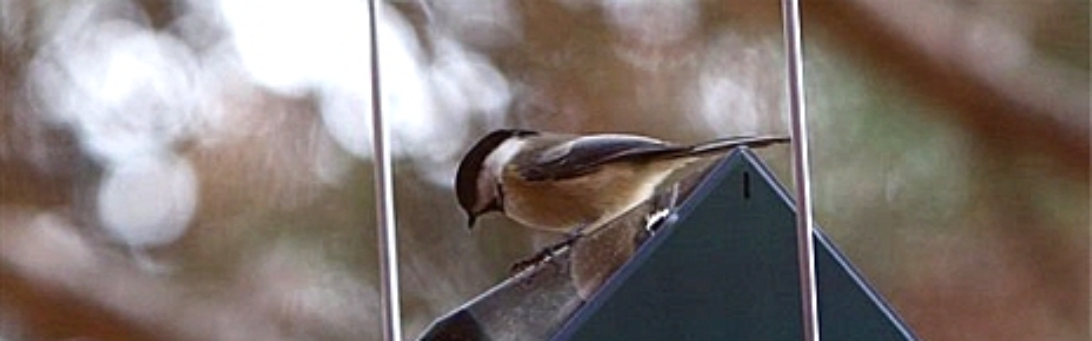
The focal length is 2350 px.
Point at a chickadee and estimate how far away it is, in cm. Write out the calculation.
Position in the image: (573, 175)
Edges: (455, 189), (787, 139)
Apparent span = sqrt((787 - 455)**2 + (189 - 139)**2) = 336 px
Physical span ~ 12.3 cm
Distance = focal length * physical span / apparent span = 2350 * 12.3 / 336 = 86.0 cm
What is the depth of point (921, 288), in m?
0.951
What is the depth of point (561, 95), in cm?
92.6
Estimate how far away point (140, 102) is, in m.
0.932
